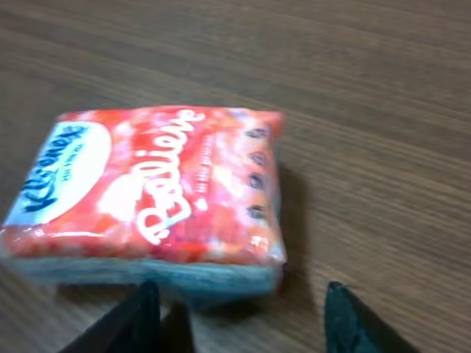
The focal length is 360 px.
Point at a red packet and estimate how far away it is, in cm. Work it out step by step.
Location: (147, 202)
Edge pixels: (18, 194), (278, 204)
Size in pixels = sqrt((278 - 18)^2 + (204 - 194)^2) = 260 px
True size: about 6.6 cm
Distance from the camera = focal length * true size / size in pixels = 360 * 6.6 / 260 = 9.1 cm
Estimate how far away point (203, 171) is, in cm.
9.0
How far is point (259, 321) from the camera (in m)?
0.100
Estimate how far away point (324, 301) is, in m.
0.102
